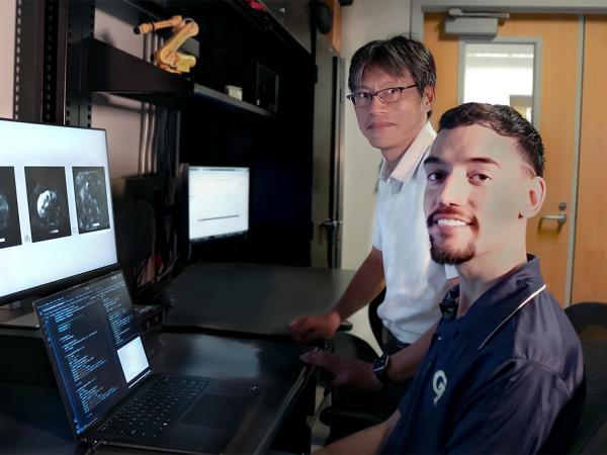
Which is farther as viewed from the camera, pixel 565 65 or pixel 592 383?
pixel 565 65

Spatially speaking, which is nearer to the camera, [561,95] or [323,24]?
[323,24]

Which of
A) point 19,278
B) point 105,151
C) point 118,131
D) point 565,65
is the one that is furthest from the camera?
point 565,65

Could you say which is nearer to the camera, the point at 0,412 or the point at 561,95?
the point at 0,412

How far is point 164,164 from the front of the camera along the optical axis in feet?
7.05

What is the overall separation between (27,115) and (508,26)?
113 inches

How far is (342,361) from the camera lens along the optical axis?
1.38 meters

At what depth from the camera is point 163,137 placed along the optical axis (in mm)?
2137

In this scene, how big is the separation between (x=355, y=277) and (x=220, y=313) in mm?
404

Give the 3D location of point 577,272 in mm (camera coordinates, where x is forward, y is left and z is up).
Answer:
(3560, -1570, -258)

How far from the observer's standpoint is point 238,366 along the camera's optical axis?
1293mm

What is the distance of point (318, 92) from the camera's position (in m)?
2.84

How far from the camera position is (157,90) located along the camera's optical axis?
4.93 feet

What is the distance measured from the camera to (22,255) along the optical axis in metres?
1.03

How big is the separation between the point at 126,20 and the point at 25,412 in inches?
49.1

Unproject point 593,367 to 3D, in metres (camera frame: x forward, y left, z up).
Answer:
(0.89, -0.42, -0.20)

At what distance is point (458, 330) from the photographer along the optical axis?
90 cm

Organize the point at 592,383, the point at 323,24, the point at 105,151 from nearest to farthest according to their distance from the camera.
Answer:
the point at 592,383 < the point at 105,151 < the point at 323,24

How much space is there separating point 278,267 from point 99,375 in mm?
1399

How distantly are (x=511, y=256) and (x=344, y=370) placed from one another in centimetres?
61

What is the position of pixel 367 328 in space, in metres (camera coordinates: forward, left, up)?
(3.33, -0.35, -0.54)

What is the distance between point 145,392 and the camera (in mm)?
1125

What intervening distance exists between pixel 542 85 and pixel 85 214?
296 centimetres
